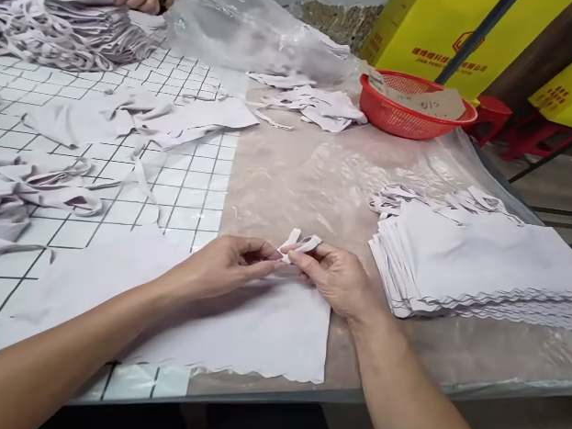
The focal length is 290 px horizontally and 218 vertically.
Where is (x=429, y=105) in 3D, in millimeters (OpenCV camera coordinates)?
(393, -394, 758)

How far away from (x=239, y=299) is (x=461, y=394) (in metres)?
0.291

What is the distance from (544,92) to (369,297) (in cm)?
263.0

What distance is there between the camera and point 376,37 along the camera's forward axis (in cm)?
149.5

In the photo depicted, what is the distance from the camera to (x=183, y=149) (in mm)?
499

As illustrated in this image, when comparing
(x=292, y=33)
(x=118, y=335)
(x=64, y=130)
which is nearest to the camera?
(x=118, y=335)

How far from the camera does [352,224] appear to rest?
45.8 centimetres

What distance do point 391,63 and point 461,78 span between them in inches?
16.46

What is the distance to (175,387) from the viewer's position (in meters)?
0.277

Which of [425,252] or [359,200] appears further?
[359,200]

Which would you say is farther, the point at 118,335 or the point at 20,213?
the point at 20,213

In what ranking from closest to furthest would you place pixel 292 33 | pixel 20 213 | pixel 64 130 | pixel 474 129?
pixel 20 213 → pixel 64 130 → pixel 292 33 → pixel 474 129

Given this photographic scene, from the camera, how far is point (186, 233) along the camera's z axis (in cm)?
38.9

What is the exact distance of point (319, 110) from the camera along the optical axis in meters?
0.647

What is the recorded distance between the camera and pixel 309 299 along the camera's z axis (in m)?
0.358

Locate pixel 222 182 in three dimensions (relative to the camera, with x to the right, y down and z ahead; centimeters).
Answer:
(-9.9, -6.9, 46.5)

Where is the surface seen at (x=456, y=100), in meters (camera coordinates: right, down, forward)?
(0.457, -0.403, 0.740)

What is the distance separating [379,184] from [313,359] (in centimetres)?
38.7

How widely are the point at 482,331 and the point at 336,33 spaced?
205.8cm

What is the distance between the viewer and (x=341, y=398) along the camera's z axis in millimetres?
307

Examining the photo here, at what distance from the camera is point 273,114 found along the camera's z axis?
2.092ft

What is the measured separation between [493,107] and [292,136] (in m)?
2.128

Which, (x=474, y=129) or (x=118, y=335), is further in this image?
(x=474, y=129)
